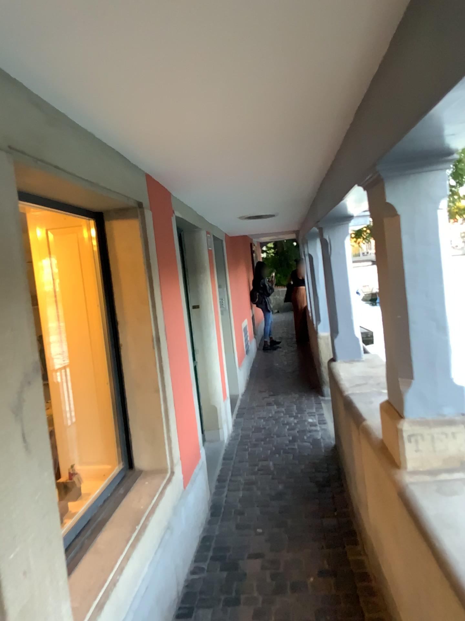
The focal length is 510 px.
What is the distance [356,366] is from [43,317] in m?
2.15

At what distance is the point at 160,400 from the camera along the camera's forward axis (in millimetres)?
2691

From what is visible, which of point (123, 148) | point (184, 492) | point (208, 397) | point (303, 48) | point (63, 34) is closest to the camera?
point (63, 34)

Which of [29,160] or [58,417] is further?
[58,417]

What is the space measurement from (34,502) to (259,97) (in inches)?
55.9

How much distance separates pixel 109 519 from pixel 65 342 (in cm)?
102

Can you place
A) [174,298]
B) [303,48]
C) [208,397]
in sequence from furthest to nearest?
[208,397], [174,298], [303,48]

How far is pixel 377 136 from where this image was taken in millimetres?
1665

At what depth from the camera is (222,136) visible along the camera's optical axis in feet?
7.07

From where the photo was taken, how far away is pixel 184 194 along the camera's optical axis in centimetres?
347

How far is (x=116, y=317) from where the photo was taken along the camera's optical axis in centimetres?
262

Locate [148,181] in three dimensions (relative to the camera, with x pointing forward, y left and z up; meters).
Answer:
(2.74, 0.45, 0.65)

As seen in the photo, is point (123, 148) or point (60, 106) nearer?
point (60, 106)

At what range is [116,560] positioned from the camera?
6.07 feet

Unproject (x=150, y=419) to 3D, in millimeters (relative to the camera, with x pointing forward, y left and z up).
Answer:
(2676, 424, -604)

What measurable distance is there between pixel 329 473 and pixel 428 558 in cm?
235

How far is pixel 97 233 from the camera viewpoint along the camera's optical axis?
8.55 ft

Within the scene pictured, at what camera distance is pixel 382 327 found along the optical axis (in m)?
2.10

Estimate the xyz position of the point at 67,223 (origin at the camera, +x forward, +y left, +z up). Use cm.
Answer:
(270, 86, 42)

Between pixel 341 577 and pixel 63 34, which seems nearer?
pixel 63 34

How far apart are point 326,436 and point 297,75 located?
139 inches

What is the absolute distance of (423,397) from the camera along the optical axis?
1922mm

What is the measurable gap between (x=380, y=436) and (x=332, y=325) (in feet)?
7.56
